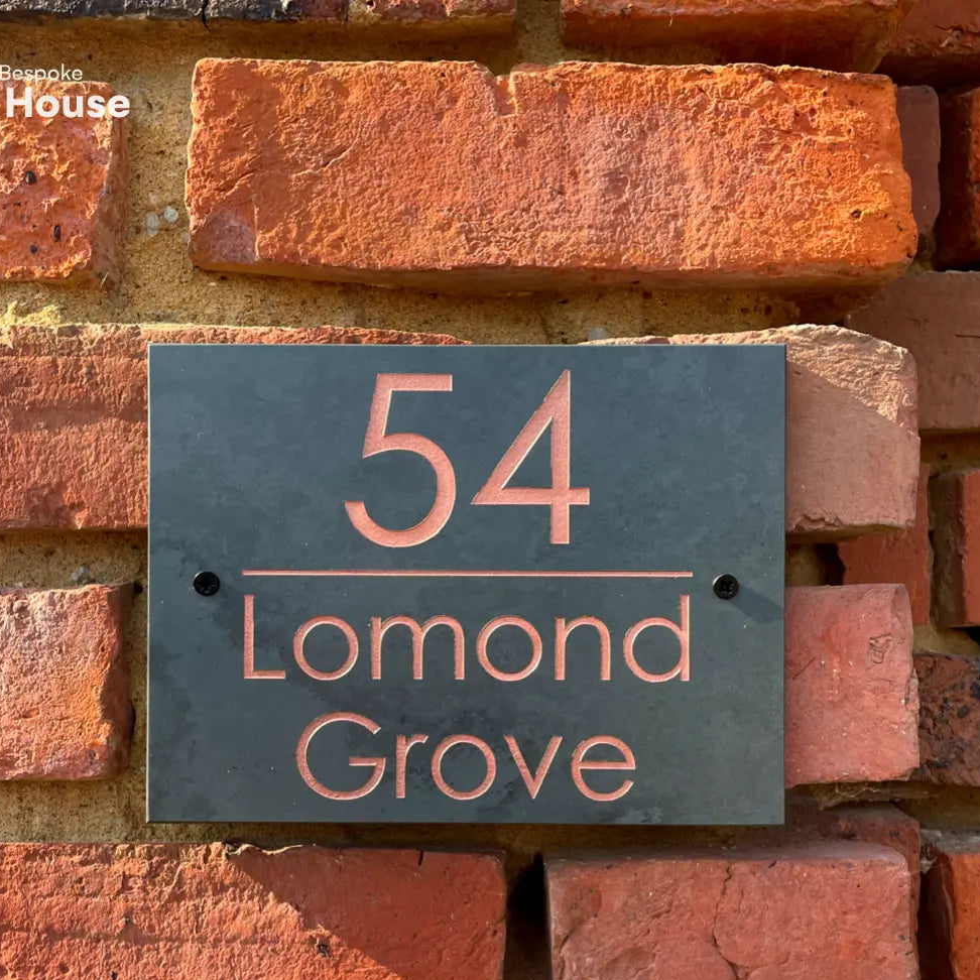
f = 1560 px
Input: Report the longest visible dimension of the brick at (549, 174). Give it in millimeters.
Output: 223
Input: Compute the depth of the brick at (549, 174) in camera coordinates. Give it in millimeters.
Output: 486
